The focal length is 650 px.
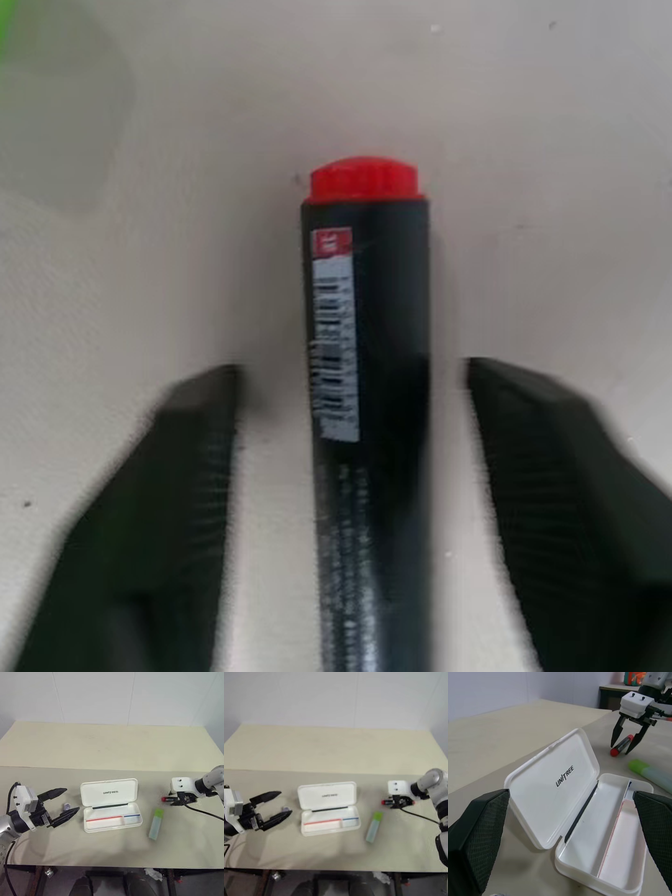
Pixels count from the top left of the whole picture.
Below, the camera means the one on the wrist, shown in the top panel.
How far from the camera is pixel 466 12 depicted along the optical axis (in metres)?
0.10

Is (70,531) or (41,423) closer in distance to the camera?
(70,531)

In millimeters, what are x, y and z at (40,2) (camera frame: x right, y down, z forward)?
(-40, -45, 85)

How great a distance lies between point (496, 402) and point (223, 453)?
38mm

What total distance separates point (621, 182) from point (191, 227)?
0.224ft

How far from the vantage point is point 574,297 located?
10.6 cm

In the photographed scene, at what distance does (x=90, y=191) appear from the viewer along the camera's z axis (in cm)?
9.2

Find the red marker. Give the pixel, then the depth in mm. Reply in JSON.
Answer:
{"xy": [365, 426], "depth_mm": 91}

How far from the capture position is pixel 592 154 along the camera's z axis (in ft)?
0.34

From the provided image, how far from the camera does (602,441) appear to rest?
0.07 metres

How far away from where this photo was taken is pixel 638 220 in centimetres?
10.6

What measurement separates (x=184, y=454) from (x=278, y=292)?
3.3cm

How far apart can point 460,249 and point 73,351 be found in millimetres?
61

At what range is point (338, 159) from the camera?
0.320ft

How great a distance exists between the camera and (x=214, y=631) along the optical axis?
7.9 centimetres

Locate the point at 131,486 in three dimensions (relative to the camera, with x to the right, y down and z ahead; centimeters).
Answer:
(-2.2, 1.7, 7.1)
